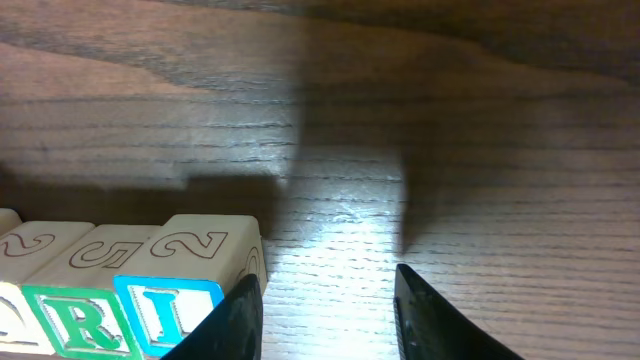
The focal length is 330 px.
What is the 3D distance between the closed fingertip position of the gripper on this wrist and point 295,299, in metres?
0.026

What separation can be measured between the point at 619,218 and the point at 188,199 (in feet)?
0.413

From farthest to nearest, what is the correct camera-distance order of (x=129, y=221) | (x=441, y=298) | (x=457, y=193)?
1. (x=129, y=221)
2. (x=457, y=193)
3. (x=441, y=298)

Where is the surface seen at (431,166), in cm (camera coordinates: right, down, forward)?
(3.2, -0.3, 8.9)

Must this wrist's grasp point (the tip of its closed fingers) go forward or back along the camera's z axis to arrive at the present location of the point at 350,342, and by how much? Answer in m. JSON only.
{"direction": "forward", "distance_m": 0.028}

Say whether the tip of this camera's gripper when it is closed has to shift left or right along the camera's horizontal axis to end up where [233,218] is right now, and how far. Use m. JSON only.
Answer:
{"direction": "left", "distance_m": 0.026}

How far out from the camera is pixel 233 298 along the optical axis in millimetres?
77

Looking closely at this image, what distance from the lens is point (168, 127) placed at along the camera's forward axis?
96mm

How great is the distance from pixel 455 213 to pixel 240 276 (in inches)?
2.54

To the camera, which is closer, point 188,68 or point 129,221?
point 188,68

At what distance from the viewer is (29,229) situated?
0.366ft

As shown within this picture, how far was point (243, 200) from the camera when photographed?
0.337 feet

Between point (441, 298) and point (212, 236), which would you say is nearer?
point (441, 298)

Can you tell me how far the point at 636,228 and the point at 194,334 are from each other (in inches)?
4.57

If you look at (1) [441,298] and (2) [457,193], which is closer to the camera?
(1) [441,298]

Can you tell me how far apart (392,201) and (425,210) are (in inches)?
0.40

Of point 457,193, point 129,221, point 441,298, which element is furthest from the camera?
point 129,221

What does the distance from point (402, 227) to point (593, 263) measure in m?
0.057

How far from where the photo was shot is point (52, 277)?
0.296ft

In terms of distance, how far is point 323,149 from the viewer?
0.301 feet

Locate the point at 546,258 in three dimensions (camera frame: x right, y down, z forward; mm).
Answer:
(69, 24, 96)

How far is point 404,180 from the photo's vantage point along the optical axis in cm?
9.2

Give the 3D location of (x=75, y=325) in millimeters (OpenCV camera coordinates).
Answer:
(-69, 42, 92)

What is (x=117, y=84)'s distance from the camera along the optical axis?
0.092m

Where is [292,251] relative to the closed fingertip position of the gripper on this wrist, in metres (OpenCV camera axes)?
(-0.008, -0.010, 0.014)

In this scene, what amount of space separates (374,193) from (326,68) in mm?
38

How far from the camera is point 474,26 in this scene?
7.4 cm
